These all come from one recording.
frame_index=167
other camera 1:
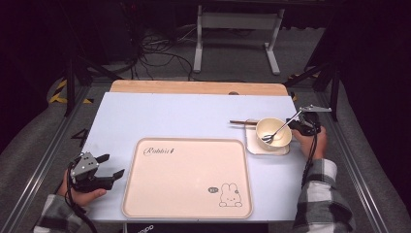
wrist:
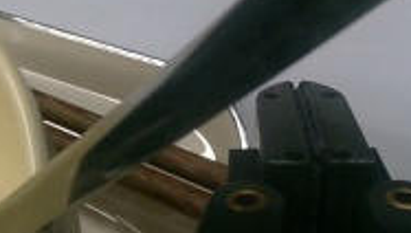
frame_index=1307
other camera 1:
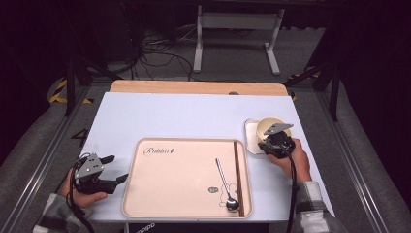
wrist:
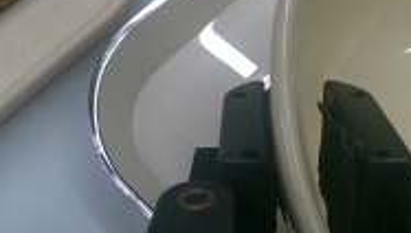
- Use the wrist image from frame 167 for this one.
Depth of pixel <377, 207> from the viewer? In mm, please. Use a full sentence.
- The depth at pixel <377, 207> is 67 millimetres.
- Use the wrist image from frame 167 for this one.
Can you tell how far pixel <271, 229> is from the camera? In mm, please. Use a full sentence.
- Pixel <271, 229> is at a depth of 64 millimetres.
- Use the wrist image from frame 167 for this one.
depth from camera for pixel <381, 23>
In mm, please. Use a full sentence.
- The distance between the lens and pixel <381, 23> is 160 millimetres.
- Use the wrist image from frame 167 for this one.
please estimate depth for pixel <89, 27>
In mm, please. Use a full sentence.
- The z-distance from the camera to pixel <89, 27> is 174 millimetres.
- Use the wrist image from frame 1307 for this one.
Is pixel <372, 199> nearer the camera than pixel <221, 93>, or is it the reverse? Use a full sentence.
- Between pixel <372, 199> and pixel <221, 93>, the one more in the foreground is pixel <372, 199>.
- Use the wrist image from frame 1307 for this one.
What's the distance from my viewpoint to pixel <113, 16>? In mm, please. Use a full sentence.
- The image puts pixel <113, 16> at a depth of 129 millimetres.
